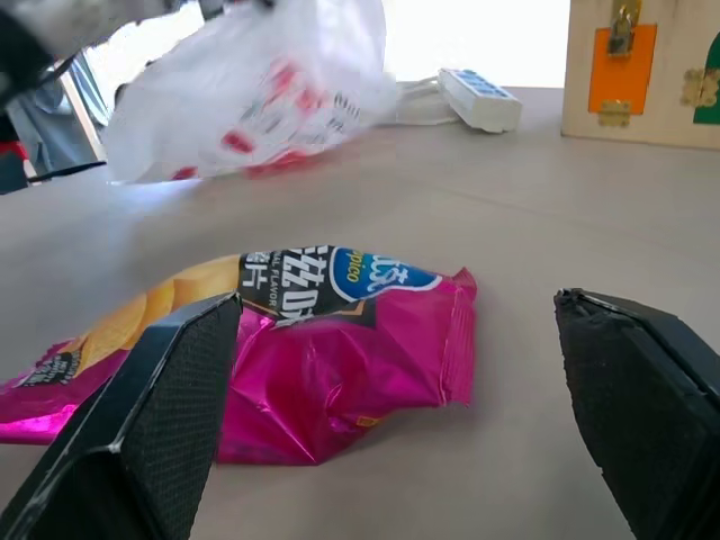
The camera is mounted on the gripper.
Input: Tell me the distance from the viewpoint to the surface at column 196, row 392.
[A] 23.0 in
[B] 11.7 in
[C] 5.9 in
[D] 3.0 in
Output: [D]
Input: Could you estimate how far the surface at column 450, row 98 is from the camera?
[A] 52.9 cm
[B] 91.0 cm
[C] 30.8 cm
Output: [A]
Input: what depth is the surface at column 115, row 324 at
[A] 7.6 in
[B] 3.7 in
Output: [A]
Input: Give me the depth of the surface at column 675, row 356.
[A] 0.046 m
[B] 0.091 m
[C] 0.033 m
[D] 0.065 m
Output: [D]
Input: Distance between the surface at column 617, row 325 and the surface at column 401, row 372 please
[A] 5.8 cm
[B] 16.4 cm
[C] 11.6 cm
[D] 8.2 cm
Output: [D]
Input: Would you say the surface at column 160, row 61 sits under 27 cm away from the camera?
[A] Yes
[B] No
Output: [B]
